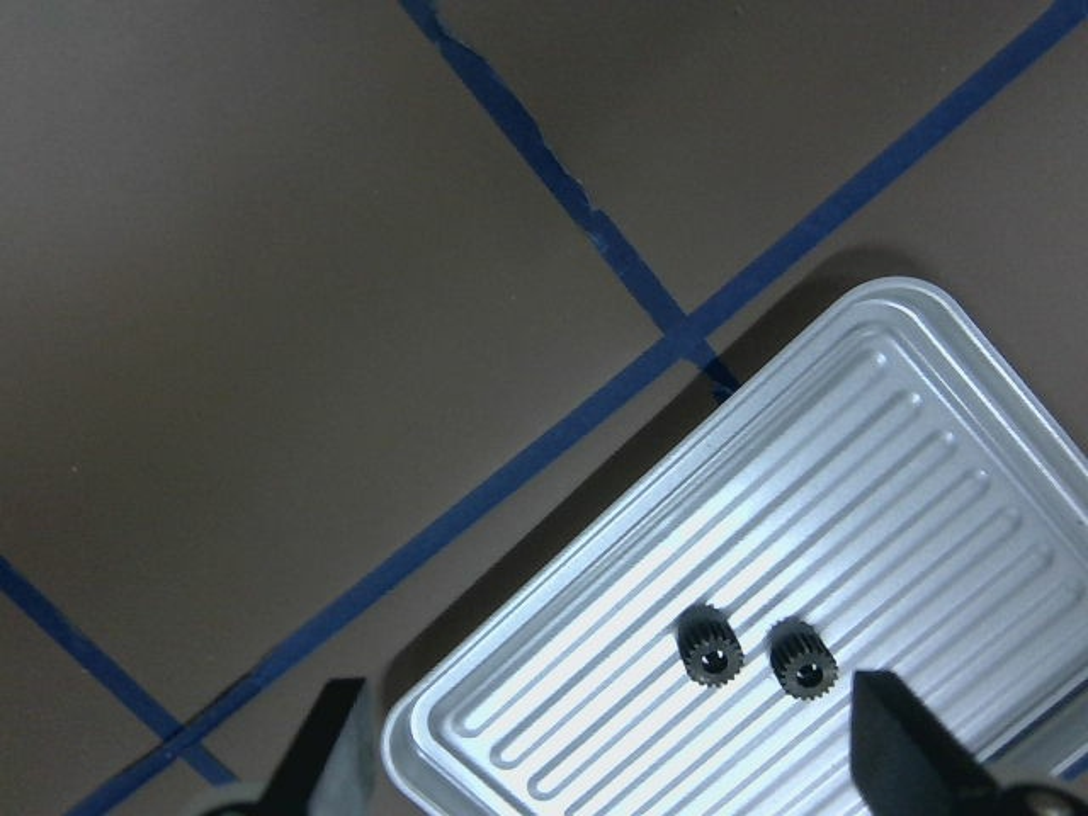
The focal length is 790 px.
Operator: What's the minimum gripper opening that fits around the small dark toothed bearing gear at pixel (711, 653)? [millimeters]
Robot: 20
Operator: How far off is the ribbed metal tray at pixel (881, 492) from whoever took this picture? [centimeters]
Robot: 28.2
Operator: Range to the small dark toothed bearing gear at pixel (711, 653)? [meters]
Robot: 0.289
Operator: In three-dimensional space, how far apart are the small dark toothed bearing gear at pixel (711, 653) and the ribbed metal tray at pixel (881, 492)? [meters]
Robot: 0.084
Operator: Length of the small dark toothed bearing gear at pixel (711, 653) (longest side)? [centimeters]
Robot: 2.9
